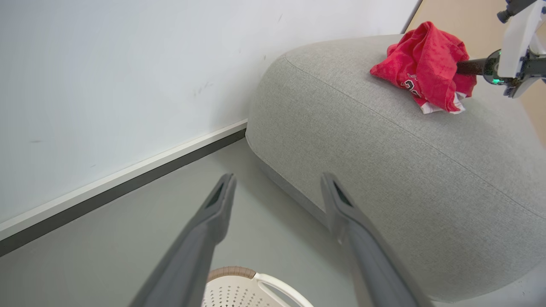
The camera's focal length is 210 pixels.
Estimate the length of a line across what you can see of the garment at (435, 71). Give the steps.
True size ≈ 14.0 cm
Edge pixels: (397, 43), (469, 96)
Apparent size = √((469 − 397)² + (96 − 43)²) = 89 px
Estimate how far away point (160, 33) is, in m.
0.340
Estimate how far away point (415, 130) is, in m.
0.305
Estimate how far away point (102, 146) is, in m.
0.380
